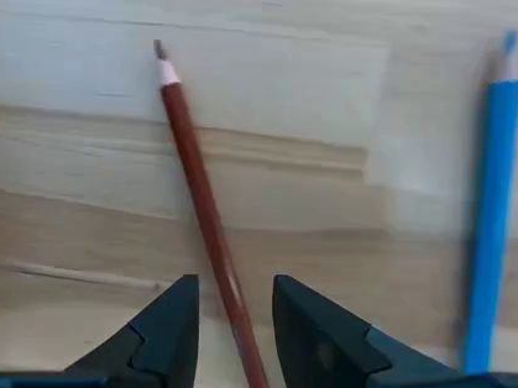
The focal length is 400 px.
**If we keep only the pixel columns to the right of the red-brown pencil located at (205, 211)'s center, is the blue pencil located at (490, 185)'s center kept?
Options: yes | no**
yes

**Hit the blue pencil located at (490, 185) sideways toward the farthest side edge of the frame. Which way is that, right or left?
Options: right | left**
left

